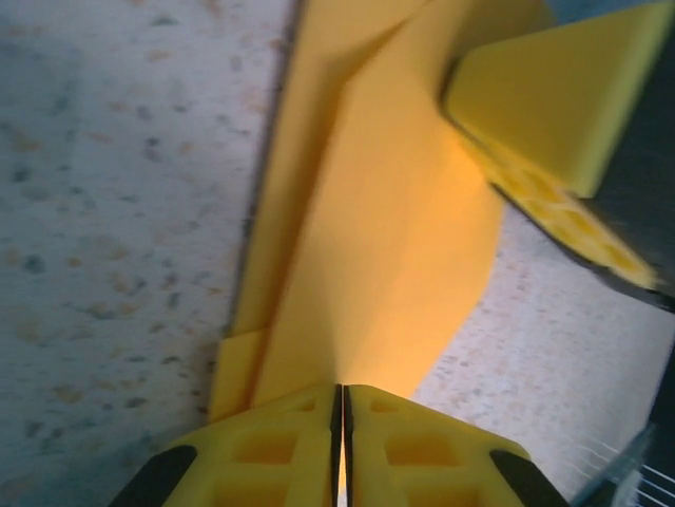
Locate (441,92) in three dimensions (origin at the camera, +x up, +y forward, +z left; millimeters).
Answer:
(39, 99, -25)

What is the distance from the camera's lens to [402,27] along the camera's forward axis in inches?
3.40

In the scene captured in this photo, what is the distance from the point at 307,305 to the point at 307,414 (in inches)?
0.93

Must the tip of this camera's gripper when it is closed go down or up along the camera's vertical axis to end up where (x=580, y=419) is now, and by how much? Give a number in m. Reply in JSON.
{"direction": "down", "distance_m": 0.081}

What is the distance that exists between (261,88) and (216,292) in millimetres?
37

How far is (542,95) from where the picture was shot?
8.0cm

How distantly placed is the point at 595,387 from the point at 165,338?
0.315 meters

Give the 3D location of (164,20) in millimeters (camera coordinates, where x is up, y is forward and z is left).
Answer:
(34, 59, 25)

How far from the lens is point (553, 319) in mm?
196

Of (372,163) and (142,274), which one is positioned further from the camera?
(372,163)

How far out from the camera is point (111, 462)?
0.229 feet

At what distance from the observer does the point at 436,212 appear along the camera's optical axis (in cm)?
11.1

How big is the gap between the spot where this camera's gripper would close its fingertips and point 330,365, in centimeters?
1.0

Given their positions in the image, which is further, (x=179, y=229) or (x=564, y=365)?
(x=564, y=365)

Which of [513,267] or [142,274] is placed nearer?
[142,274]

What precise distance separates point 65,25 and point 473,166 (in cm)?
9.9

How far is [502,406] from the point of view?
0.592 ft

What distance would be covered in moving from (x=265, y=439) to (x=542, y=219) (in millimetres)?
94

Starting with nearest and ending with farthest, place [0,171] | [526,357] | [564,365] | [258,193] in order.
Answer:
[0,171] → [258,193] → [526,357] → [564,365]

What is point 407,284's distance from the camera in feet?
0.366

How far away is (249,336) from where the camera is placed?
0.081 meters

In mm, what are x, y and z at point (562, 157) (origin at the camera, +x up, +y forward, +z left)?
(18, 77, -42)

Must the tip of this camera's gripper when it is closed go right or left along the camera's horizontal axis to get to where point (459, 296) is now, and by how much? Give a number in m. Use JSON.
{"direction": "right", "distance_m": 0.038}

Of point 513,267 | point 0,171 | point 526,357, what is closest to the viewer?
point 0,171

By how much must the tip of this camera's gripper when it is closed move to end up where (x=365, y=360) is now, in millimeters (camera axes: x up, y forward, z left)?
(6, 14, -6)

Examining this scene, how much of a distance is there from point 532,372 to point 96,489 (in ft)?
0.603

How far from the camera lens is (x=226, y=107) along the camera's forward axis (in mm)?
68
